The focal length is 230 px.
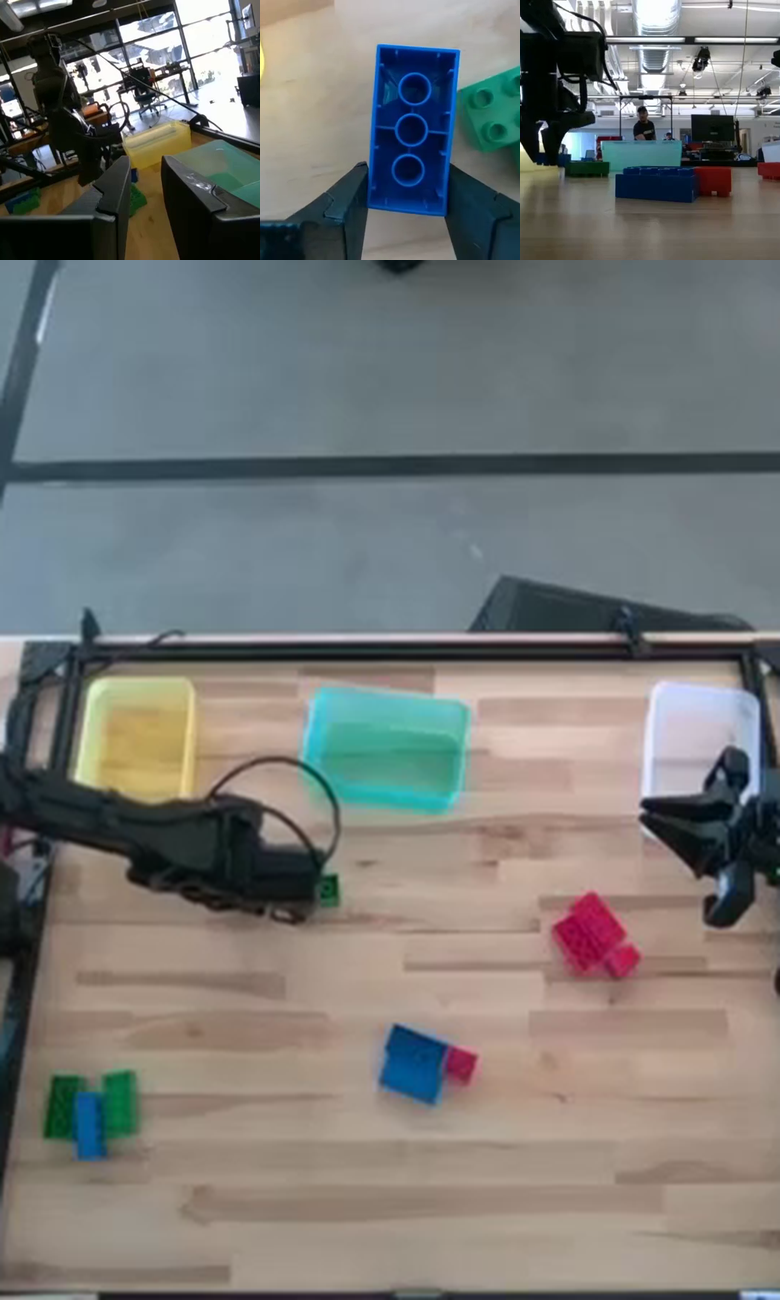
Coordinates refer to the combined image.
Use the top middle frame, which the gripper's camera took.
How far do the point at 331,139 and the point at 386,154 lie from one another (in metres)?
0.050

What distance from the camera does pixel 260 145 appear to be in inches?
5.45

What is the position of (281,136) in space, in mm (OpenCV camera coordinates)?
(-64, 4, 137)

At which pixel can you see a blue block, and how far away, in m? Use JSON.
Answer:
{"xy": [412, 128], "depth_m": 0.095}

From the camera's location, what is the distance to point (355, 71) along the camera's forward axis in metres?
0.131

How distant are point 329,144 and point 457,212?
0.081 meters

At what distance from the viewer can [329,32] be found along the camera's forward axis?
131mm

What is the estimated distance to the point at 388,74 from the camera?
0.097m

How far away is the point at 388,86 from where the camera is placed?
0.099 m

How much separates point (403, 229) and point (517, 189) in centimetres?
6.6

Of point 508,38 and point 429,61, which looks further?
point 508,38

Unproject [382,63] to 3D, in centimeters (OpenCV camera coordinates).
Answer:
(-0.3, -2.7, 9.5)

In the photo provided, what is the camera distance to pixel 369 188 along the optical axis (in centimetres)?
9.0

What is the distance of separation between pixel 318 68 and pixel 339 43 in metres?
0.018

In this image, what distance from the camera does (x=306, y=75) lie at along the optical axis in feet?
0.439

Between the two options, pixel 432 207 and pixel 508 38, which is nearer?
pixel 432 207

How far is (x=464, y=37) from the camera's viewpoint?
125mm

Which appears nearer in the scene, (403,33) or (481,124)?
(481,124)
